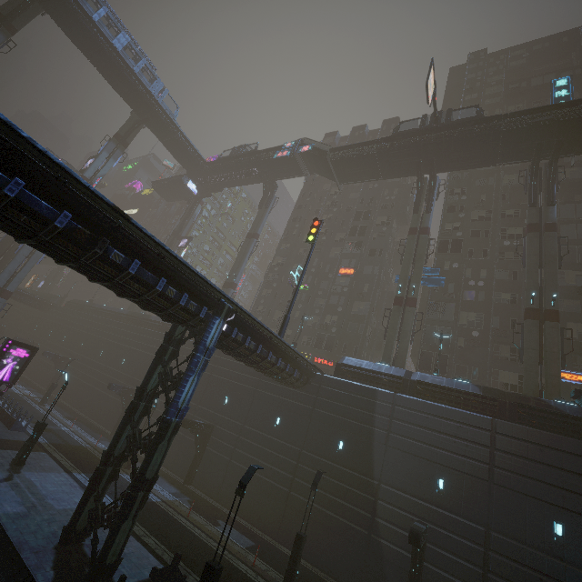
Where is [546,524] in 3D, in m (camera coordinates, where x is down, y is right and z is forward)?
(12.36, 13.52, 15.42)

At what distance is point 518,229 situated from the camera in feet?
115

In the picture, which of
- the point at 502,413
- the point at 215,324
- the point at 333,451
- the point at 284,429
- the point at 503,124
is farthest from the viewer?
the point at 503,124

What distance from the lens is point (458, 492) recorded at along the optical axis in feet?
57.5

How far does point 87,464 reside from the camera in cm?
2152

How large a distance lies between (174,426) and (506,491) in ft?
61.6

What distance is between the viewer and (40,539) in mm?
12203

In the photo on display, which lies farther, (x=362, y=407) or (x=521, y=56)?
(x=521, y=56)

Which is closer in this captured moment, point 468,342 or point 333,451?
point 333,451

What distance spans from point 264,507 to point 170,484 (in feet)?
26.2

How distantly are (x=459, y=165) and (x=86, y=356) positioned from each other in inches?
2156

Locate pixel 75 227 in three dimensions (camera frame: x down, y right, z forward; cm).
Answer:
(-207, -707, 953)

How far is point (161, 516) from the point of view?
17.9m

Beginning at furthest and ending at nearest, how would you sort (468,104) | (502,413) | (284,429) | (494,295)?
(468,104) → (494,295) → (284,429) → (502,413)

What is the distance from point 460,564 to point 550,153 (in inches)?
1367

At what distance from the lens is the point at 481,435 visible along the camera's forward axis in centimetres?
1822

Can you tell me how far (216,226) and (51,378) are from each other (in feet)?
159

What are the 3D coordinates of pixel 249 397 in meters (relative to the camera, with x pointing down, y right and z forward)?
(9.90, -3.83, 26.97)

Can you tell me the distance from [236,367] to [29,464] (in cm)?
1573

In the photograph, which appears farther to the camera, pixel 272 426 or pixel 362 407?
pixel 272 426

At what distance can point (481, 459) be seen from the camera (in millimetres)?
17641

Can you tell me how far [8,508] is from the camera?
1340cm

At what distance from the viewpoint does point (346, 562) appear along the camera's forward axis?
18.2 metres
